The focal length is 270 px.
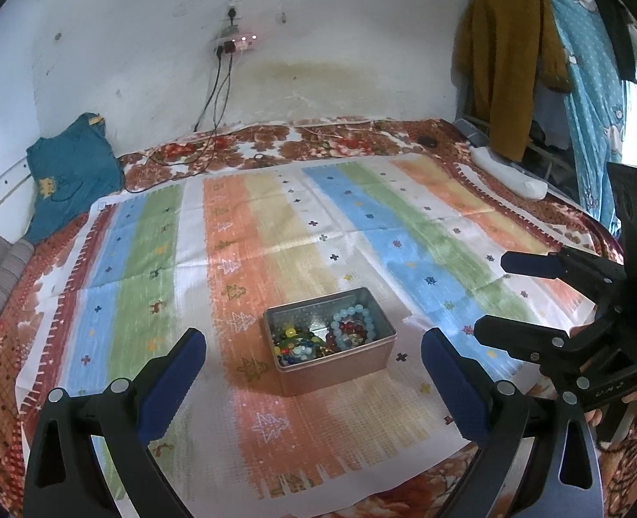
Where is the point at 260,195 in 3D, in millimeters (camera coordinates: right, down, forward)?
(-152, -169, 680)

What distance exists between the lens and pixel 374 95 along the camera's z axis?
1075mm

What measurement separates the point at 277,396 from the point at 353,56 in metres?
1.255

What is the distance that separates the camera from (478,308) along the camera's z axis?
40.6cm

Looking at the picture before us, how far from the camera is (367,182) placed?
2.562 ft

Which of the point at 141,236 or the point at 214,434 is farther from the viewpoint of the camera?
the point at 141,236

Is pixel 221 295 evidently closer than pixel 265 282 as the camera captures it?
Yes

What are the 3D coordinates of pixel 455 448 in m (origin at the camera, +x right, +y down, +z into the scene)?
(0.157, 0.214, 0.217)

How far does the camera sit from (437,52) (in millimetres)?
969

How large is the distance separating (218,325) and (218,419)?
0.476 ft

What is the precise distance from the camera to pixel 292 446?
23.7 centimetres

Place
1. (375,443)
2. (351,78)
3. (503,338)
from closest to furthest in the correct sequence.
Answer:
(503,338) → (375,443) → (351,78)

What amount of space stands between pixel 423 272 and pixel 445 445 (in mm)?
318

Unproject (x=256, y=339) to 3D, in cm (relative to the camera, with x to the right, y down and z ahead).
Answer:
(-8.7, 11.4, 35.6)

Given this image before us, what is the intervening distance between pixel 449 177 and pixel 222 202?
778mm

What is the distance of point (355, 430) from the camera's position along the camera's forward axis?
252 mm

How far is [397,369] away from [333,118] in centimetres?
110.5

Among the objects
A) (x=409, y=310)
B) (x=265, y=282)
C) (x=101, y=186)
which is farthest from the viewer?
(x=101, y=186)

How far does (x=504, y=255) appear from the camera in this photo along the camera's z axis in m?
0.185

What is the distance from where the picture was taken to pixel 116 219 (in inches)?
23.12

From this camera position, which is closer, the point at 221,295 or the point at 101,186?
the point at 221,295

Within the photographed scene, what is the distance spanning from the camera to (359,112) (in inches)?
44.08

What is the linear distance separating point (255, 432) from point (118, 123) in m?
1.220
